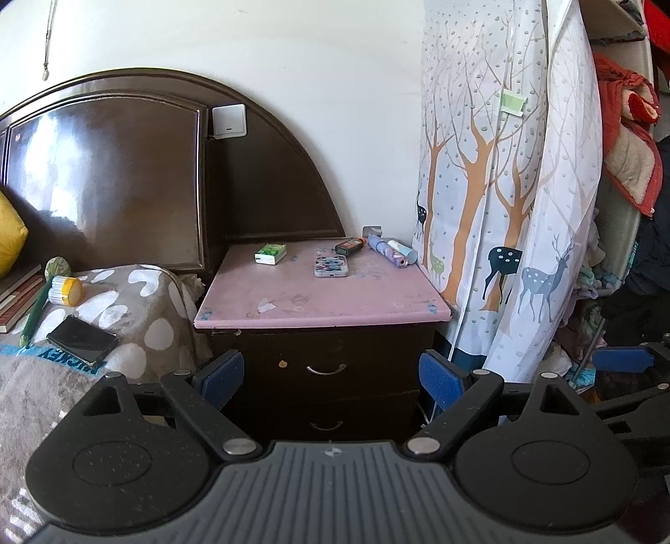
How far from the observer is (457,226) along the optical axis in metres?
0.548

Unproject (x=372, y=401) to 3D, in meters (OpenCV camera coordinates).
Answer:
(0.095, 0.277, 0.673)

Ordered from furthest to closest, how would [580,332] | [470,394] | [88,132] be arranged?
[580,332] > [88,132] > [470,394]

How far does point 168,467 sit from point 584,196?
1.650 ft

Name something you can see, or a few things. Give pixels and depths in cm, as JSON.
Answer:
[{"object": "bed", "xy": [126, 301], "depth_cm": 51.6}, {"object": "cartoon case", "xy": [331, 263], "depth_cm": 72.0}, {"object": "curtain", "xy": [503, 188], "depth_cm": 44.0}, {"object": "black phone", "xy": [82, 339], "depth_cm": 40.2}, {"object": "nightstand", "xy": [323, 301], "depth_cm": 59.0}]

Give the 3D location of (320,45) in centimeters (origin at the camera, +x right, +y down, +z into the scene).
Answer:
(-2.7, -59.6, 63.4)

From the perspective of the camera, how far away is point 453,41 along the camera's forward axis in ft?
1.449

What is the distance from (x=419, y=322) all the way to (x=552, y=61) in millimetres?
515

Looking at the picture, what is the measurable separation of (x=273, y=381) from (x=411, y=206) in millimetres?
610

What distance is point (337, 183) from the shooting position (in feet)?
2.718

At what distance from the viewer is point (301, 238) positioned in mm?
862

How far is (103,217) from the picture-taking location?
2.077 feet

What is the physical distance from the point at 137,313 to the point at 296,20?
0.776m

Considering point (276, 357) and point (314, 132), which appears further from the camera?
point (314, 132)

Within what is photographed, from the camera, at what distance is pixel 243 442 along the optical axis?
0.201 feet

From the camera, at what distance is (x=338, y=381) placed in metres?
0.632

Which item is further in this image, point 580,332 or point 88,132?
point 580,332

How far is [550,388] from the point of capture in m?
0.076
